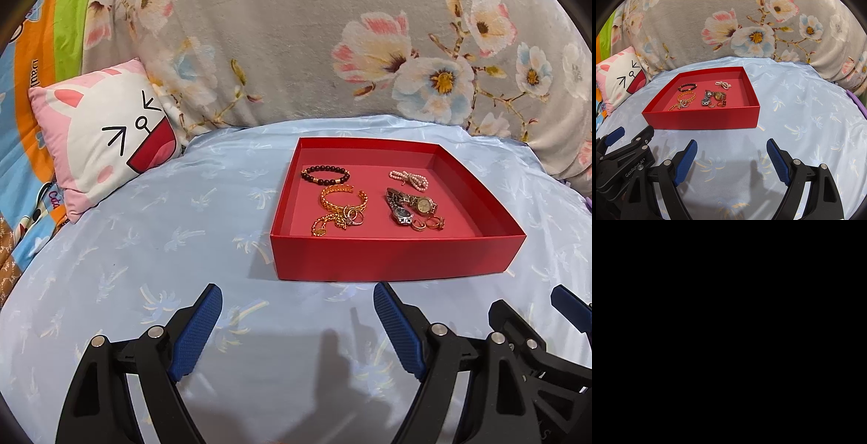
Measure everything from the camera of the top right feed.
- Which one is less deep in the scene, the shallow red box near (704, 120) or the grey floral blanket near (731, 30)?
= shallow red box
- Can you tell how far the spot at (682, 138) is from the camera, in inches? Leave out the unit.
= 7.1
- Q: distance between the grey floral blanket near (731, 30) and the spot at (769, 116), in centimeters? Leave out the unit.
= 43.4
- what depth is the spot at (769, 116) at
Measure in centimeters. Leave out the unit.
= 21.6
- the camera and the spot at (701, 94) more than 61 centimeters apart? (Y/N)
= N
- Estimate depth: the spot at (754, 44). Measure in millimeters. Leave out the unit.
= 431
